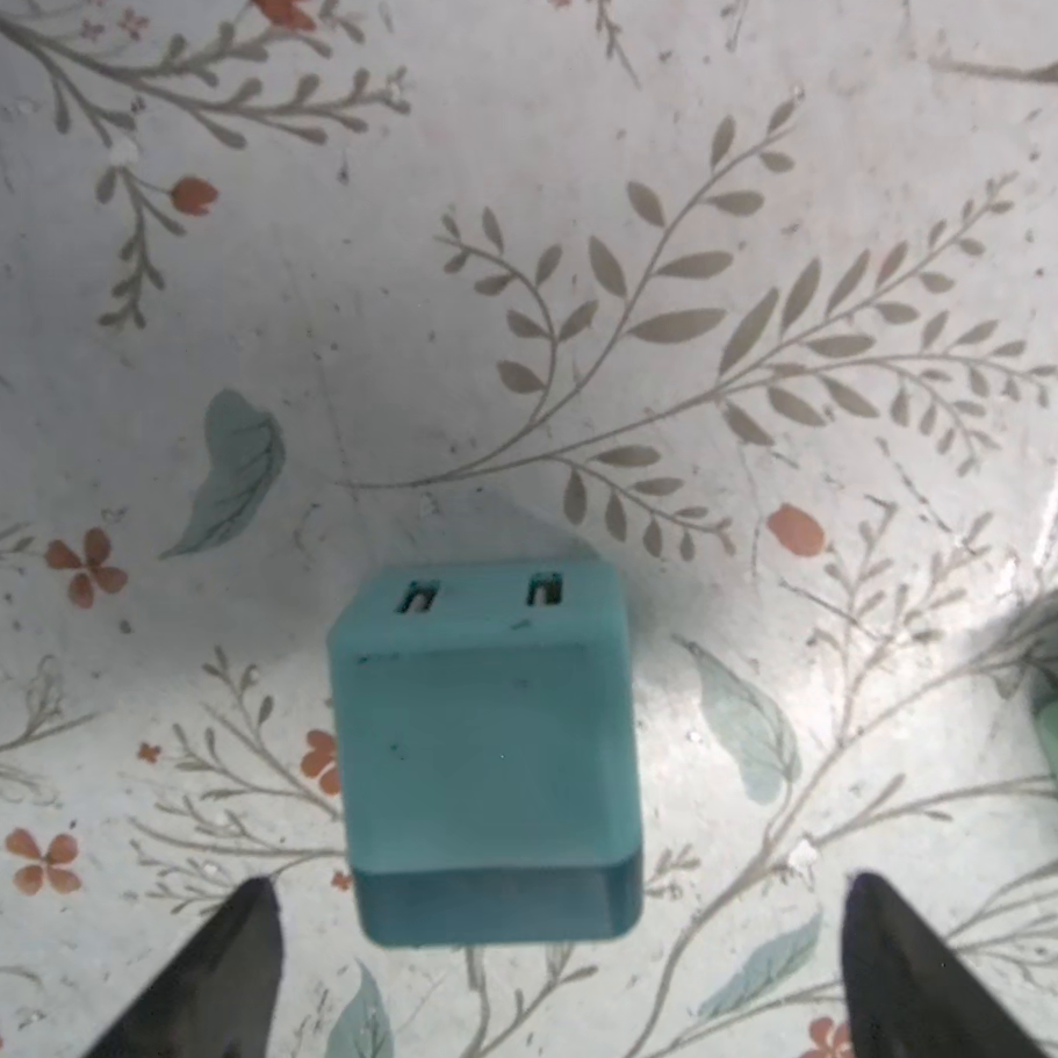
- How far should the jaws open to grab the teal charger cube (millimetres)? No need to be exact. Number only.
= 39
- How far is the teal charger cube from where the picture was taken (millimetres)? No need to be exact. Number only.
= 103
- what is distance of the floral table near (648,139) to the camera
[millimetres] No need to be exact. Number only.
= 108
